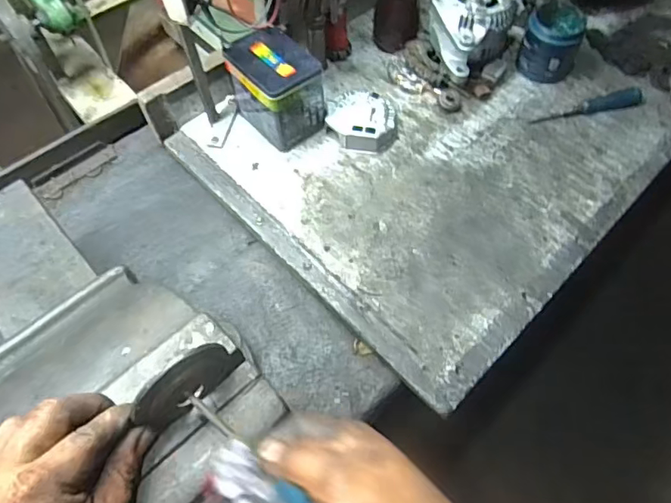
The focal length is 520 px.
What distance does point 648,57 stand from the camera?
0.85 meters

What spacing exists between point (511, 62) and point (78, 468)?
2.829ft

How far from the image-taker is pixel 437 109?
32.99 inches

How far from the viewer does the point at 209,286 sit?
73.7cm

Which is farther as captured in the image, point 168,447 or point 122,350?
point 122,350

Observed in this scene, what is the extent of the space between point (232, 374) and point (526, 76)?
74.4 cm

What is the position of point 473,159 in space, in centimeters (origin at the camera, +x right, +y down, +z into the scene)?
(21.6, -14.3, 78.9)

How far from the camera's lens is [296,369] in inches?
26.60

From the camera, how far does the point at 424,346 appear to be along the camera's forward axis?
0.66 metres

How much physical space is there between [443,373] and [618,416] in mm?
1246

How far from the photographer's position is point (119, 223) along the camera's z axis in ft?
2.62

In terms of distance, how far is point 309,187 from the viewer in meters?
0.77

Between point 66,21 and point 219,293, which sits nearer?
point 219,293

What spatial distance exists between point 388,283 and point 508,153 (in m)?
0.30

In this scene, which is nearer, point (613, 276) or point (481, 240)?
point (481, 240)

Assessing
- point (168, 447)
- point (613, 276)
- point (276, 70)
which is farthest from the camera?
point (613, 276)

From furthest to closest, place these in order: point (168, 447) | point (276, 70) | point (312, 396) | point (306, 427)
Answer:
point (276, 70) > point (312, 396) > point (168, 447) > point (306, 427)

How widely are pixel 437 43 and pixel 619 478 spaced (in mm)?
1404

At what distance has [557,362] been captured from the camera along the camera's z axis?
5.165ft

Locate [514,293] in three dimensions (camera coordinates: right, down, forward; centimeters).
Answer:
(24.0, 5.5, 68.5)

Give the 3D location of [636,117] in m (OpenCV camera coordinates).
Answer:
(0.499, -0.222, 0.814)

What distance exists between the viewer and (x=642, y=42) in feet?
2.79

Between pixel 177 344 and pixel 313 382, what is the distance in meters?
0.29
